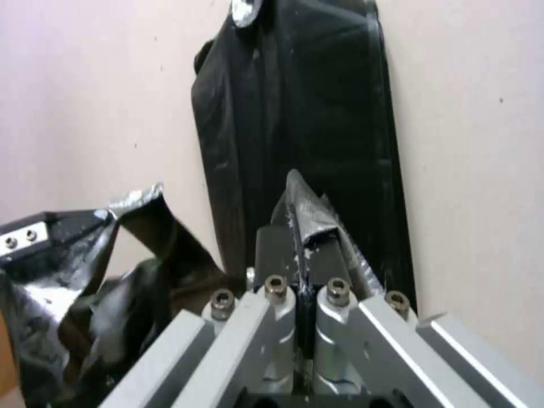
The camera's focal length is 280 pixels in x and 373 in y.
camera to pixel column 358, row 90 distance pls
Measure in cm. Answer: Somewhere near 29.8 centimeters.
Pixel column 327, row 236 — depth? Measure in cm. Answer: 12.0 centimeters from the camera.
distance from camera to pixel column 337, row 62? Measure in cm. Answer: Around 29.9 centimeters.
How much more distant than pixel column 508, row 332 is pixel column 136, row 160? Measure in cm. Answer: by 24.2 centimeters
Given pixel column 305, row 41 and pixel column 178, row 62, return the one closer to the camera. Answer: Pixel column 305, row 41.
Kindly provide the distance between pixel column 178, row 62 and pixel column 508, row 332. Measure in cm. Answer: Around 54.4 centimeters, point to point.
what's the real distance pixel column 305, row 41 to pixel column 358, row 90
Measure in cm. Answer: Best guess: 7.3 centimeters.
How far is pixel column 136, row 160 away from pixel column 337, row 62? Measure in cm. Answer: I get 45.2 centimeters.
